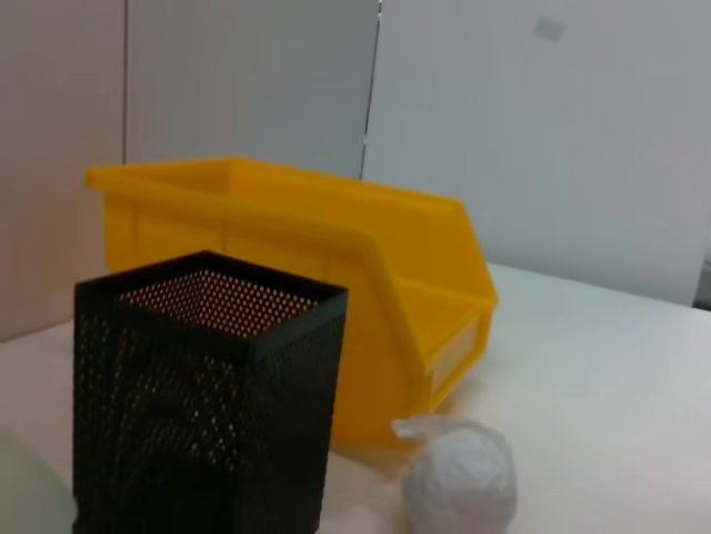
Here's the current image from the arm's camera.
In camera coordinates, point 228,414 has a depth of 0.21 metres.
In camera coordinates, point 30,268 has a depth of 0.44 metres.
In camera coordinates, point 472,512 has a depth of 0.28 metres.
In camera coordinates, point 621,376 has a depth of 0.50 metres.
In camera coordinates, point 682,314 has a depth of 0.67 metres.
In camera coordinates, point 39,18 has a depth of 0.41 metres.
